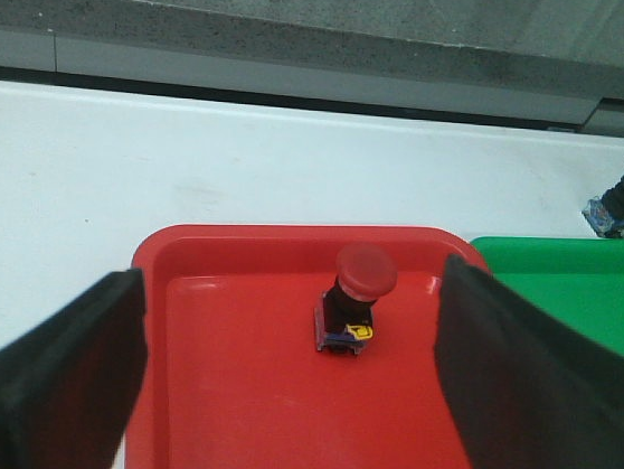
Hey, which is nearer the camera, the red button or the green tray? Reply in plain English. It looks like the red button is nearer.
